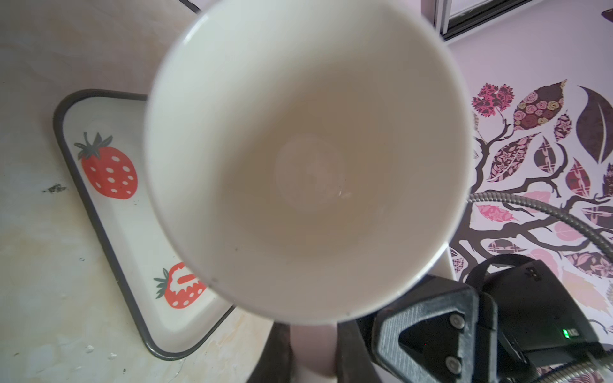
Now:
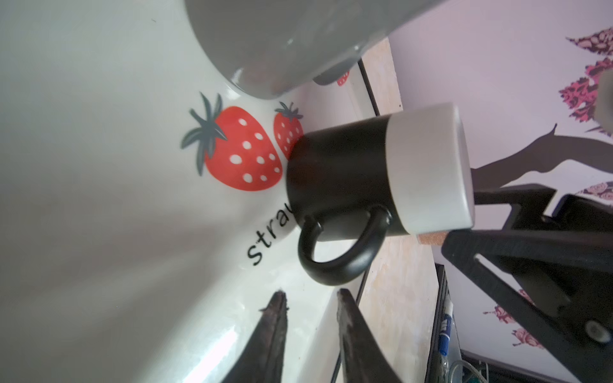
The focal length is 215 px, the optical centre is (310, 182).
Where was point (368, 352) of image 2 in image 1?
on the gripper
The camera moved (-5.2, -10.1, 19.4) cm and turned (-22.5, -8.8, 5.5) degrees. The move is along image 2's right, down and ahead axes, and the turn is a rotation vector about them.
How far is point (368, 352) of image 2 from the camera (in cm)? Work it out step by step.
Same point in image 1: it moves with the camera, so can't triangulate
Depth ~ 6.3 cm
